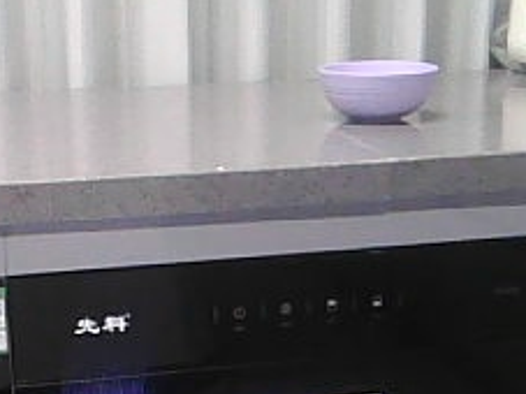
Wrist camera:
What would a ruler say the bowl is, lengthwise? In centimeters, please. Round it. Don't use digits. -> twelve centimetres
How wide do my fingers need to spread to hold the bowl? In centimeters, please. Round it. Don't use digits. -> seven centimetres
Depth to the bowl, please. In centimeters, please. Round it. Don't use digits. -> one hundred twenty-eight centimetres
